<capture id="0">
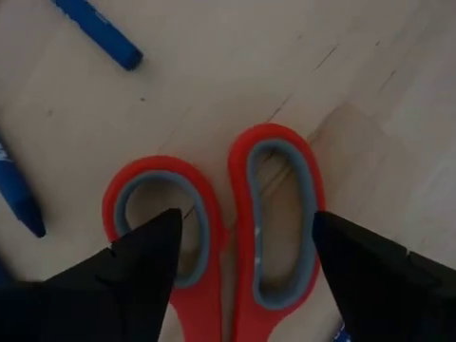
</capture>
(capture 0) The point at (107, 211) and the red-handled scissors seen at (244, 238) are 4.8 centimeters apart.
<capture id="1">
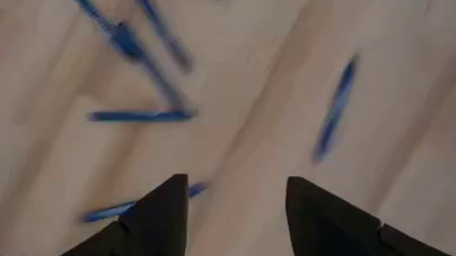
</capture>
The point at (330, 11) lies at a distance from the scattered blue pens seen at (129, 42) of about 16.7 centimeters.
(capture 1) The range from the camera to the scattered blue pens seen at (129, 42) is 29.8 centimeters.
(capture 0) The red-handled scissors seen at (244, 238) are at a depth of 10.8 centimeters.
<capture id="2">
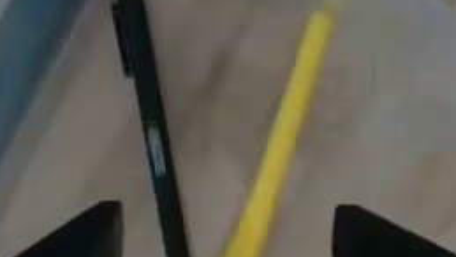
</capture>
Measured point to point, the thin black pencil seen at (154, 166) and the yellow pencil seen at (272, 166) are 4.8 centimeters apart.
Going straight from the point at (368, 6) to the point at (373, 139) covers 5.3 centimeters.
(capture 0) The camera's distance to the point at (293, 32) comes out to 10.4 centimeters.
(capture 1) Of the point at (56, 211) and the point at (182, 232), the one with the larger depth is the point at (56, 211).
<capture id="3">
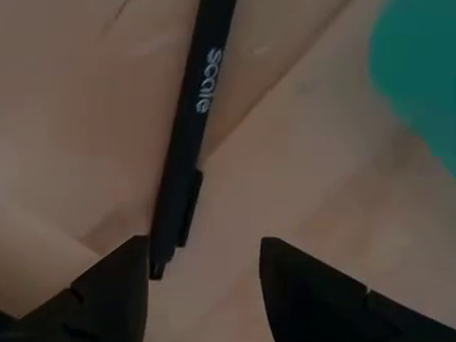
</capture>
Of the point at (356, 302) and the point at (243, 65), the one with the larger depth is the point at (243, 65).
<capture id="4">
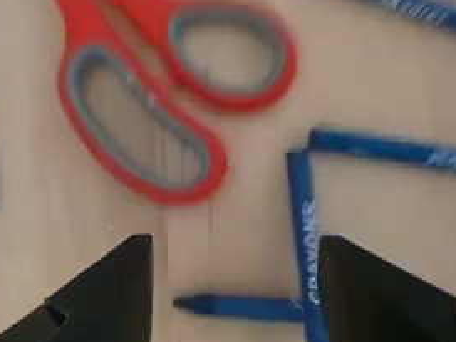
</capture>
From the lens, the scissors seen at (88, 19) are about 18.8 centimeters away.
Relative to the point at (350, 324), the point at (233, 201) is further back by 9.4 centimeters.
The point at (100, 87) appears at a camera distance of 19.0 centimeters.
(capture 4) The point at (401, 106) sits 18.8 centimeters from the camera.
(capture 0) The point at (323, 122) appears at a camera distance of 11.0 centimeters.
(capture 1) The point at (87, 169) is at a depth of 31.0 centimeters.
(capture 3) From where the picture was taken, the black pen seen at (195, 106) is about 13.4 centimeters away.
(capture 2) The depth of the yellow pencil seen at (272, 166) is 22.4 centimeters.
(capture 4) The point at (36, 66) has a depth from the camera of 19.3 centimeters.
